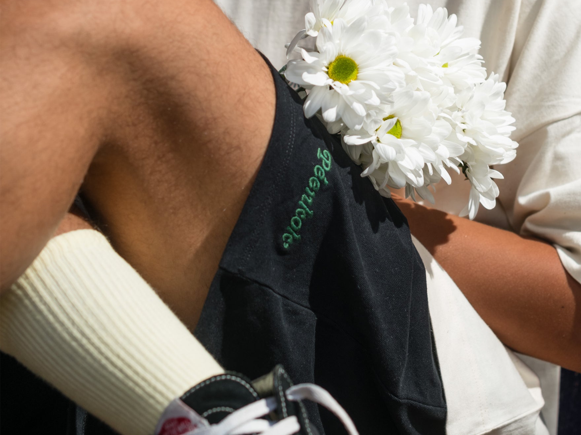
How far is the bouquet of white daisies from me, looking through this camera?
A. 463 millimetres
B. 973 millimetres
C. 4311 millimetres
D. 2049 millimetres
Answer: B.
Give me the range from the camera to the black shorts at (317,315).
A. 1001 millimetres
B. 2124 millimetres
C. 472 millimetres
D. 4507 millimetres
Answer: A.
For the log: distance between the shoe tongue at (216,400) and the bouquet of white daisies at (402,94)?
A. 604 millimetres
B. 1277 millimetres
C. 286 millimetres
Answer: C.
